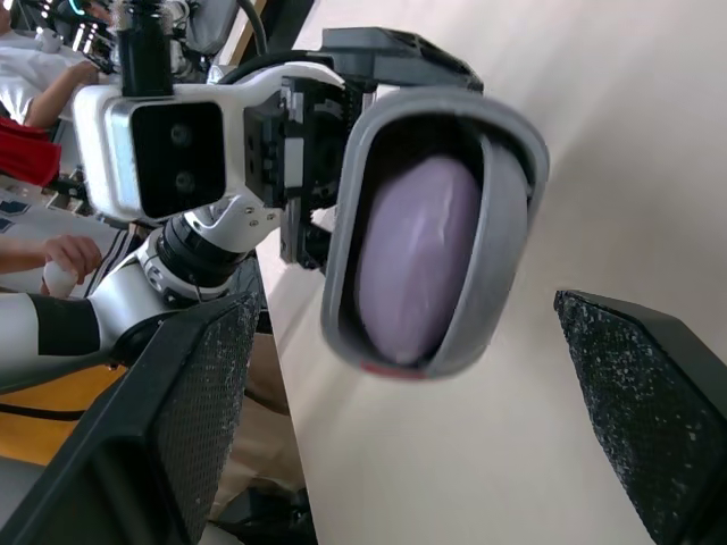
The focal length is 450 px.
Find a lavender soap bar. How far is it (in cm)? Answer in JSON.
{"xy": [415, 254], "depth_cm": 7.9}
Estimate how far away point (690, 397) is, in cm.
6.0
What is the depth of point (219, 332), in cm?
7.9
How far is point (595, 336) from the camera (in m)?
0.085
